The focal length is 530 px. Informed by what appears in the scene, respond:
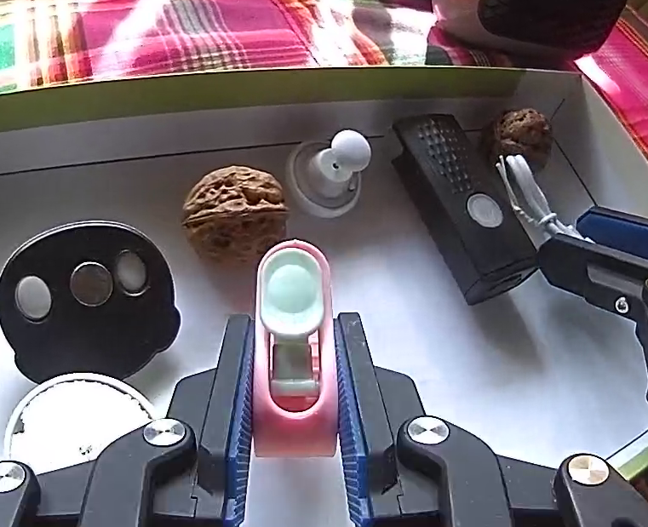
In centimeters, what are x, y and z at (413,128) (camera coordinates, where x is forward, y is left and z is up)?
(17.2, -3.1, 4.5)

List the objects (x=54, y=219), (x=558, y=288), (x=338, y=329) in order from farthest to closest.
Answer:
(x=558, y=288), (x=54, y=219), (x=338, y=329)

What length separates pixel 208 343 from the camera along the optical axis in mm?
141

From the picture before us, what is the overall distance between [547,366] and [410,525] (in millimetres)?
112

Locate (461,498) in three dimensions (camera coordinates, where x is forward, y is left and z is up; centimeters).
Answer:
(6.8, -2.0, -3.4)

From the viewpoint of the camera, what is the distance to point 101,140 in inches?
5.93

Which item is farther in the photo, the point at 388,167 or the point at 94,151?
the point at 388,167

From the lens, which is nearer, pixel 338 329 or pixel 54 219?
pixel 338 329

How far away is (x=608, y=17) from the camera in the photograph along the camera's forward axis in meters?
0.23

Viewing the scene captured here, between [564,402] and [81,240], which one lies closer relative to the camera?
[81,240]

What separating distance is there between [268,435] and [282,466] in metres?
0.03

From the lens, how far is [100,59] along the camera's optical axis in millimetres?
185

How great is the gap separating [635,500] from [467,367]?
0.10m

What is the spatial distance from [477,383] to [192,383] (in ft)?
0.31

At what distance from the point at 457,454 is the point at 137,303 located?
0.282 ft

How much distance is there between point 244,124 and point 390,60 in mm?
96

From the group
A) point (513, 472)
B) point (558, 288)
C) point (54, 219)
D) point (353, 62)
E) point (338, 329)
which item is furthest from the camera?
point (353, 62)

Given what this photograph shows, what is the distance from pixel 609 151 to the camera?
0.20m

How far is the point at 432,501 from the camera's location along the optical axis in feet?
0.24

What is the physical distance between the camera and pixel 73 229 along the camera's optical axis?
119mm

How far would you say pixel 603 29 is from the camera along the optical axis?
0.789ft

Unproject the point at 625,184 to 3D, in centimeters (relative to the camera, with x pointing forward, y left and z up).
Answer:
(19.3, -12.7, 2.9)

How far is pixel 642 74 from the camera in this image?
1.008ft
